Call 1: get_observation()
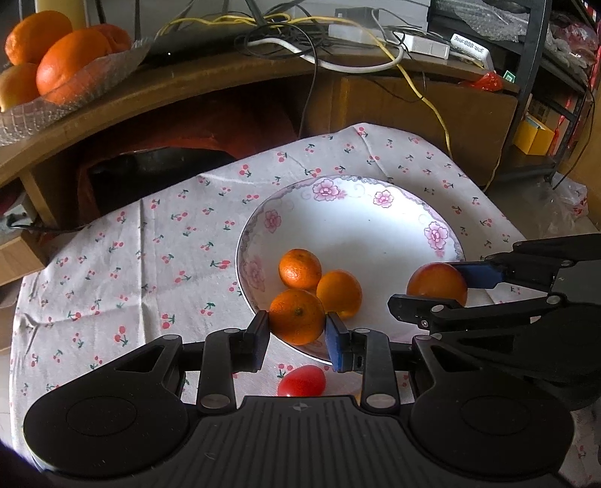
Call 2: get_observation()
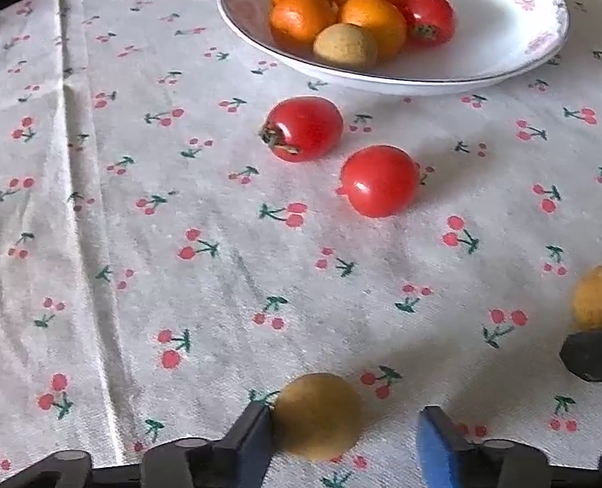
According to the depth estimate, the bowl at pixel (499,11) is 0.278 meters from the camera.
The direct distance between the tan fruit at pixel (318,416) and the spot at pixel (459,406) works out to 0.048 meters.
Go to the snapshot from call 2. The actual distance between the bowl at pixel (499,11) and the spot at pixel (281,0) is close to 0.125 meters.
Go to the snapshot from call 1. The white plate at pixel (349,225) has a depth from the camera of 0.250 meters.
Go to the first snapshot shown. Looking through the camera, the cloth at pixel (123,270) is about 0.226 meters away.
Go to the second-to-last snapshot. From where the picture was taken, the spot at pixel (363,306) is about 0.201 meters away.
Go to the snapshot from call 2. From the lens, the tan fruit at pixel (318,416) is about 0.142 meters away.
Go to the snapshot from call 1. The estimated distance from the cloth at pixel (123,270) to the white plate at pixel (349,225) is 0.215 meters.
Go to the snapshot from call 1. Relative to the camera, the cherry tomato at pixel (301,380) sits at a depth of 0.153 meters.
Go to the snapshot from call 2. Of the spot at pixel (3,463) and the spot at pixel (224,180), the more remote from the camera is the spot at pixel (224,180).
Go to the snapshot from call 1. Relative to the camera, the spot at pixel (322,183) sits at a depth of 0.253 meters.
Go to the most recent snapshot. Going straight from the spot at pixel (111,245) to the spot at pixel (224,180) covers 0.051 meters.
